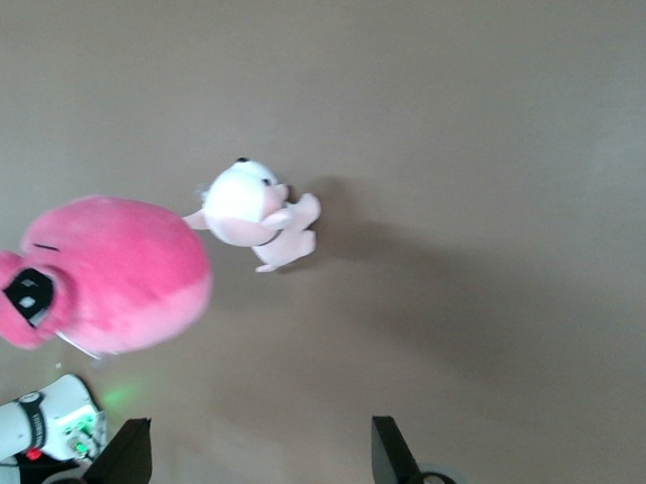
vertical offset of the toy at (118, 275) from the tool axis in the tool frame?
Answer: up 1.4 in
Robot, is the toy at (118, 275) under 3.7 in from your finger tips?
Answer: no
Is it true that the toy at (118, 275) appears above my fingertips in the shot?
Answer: yes
